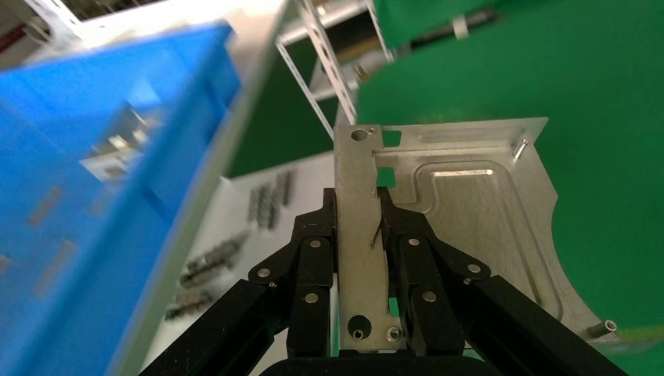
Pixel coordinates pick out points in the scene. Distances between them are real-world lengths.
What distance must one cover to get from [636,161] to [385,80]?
47.1cm

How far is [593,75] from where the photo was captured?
534 millimetres

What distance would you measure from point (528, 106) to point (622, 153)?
15.7 centimetres

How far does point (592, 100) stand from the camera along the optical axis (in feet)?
1.66

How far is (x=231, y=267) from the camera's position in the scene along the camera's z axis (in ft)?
2.29

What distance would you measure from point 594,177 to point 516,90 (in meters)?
0.22

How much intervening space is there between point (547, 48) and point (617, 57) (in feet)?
0.36

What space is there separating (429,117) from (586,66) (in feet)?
0.84

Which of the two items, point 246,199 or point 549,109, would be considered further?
point 246,199

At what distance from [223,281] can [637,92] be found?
757 mm

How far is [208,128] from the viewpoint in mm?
378

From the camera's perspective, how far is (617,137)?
453 millimetres

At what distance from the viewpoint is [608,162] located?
437 mm

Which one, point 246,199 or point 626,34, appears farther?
point 246,199

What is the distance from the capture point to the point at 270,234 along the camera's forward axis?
0.72 metres

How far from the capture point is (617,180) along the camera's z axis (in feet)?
1.39

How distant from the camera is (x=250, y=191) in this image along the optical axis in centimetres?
85.7

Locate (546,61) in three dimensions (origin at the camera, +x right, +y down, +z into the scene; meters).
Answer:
(0.376, -0.230, 0.595)

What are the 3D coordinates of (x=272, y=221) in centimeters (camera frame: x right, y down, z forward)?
(-13.3, 6.4, 74.7)

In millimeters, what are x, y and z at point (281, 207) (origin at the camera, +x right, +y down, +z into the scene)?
(-115, 34, 766)
